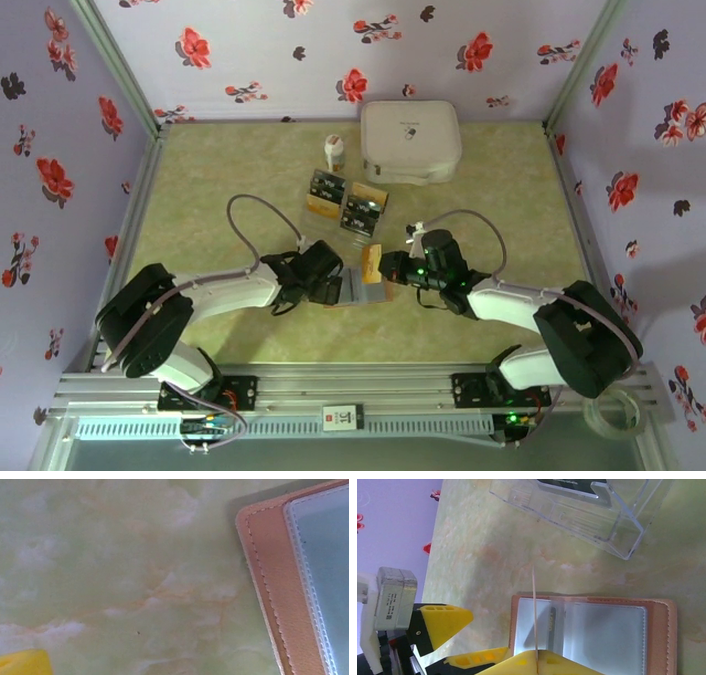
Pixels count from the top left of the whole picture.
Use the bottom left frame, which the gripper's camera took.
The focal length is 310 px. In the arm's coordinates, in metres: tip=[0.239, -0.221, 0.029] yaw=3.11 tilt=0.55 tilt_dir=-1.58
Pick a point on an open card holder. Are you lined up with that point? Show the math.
Open card holder: pixel (269, 591)
Where the gripper would land: (203, 635)
Error right in the image ≈ 0.022 m
Error up in the image ≈ 0.017 m
Image right, in the arm's axes = (cos(yaw), sin(yaw)) = (cos(3.11), sin(3.11)) = (-1.000, 0.032)
Image up, in the arm's axes = (-sin(yaw), cos(yaw)) = (-0.032, -1.000)
Move = error right × image right + error up × image up = 0.022 × (-1.000, 0.032) + 0.017 × (-0.032, -1.000) = (-0.023, -0.016) m
Goal = tip + move = (0.239, -0.221) + (-0.023, -0.016) = (0.216, -0.237) m
Distance to move = √((-0.023)² + (-0.016)²) = 0.028 m
Lined up (within 0.02 m)? 0.028 ≥ 0.02, so no
